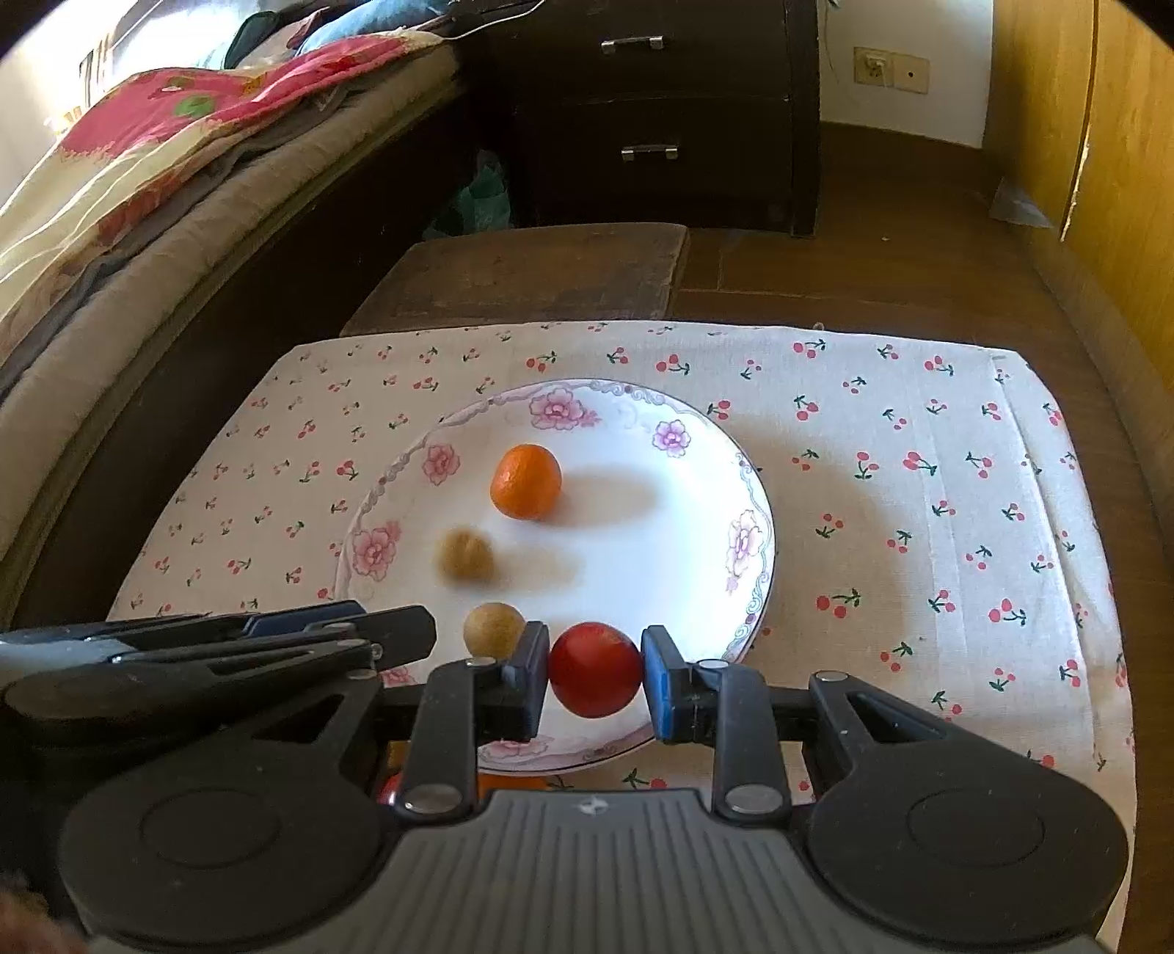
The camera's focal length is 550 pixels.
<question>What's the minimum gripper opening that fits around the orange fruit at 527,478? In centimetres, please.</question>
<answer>2.9cm</answer>
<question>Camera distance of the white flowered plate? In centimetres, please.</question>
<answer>23.7cm</answer>
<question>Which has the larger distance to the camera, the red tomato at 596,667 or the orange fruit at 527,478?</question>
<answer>the orange fruit</answer>
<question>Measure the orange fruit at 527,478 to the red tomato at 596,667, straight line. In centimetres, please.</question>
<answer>12.6cm</answer>
